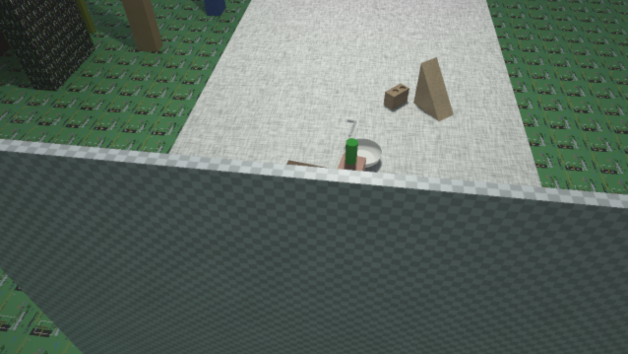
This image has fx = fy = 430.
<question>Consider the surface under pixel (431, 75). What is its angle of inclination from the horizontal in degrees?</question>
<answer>~50°</answer>
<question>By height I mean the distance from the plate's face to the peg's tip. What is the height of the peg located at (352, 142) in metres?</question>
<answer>~0.067m</answer>
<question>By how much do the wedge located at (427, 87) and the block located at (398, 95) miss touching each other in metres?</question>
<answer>~0.022m</answer>
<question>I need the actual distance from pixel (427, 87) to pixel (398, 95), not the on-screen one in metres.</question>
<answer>~0.098m</answer>
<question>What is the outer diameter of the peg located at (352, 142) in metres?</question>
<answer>~0.033m</answer>
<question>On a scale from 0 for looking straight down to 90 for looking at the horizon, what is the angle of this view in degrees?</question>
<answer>~46°</answer>
